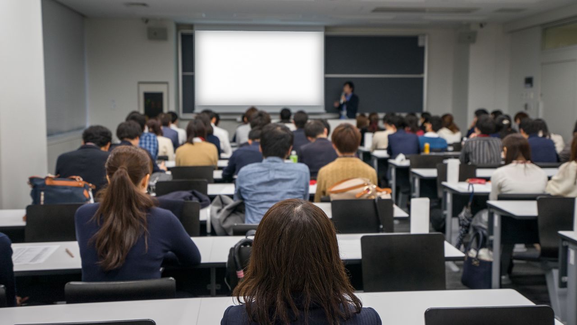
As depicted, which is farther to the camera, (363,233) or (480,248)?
(480,248)

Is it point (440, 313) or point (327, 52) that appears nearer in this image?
point (440, 313)

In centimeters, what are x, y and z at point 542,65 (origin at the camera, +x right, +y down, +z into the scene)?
(502, -192, 1055)

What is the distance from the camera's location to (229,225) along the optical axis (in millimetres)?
3238

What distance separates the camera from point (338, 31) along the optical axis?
39.7ft

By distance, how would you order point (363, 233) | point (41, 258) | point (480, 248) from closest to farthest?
point (41, 258)
point (363, 233)
point (480, 248)

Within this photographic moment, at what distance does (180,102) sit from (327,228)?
36.0 ft

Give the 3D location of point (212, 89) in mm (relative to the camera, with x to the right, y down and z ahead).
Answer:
(-1666, -1607, 11812)

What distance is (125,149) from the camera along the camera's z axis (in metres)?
2.44

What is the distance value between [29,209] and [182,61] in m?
9.12

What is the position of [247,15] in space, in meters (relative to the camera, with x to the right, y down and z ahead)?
(-0.82, -2.92, 10.64)

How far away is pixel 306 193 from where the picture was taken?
3467mm

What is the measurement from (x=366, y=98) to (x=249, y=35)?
3.03m

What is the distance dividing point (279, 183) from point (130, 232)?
4.31 ft

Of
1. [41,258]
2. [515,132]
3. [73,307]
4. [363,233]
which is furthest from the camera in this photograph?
[515,132]

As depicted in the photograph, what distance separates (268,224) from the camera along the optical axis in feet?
4.23

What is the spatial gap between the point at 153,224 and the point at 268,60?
9908mm

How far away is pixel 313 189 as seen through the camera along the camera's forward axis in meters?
4.36

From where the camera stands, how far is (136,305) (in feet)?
6.45

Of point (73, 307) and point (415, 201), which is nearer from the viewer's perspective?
point (73, 307)

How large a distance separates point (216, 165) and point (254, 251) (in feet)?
14.4

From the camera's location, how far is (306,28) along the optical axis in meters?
11.8

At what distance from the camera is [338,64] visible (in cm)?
1219
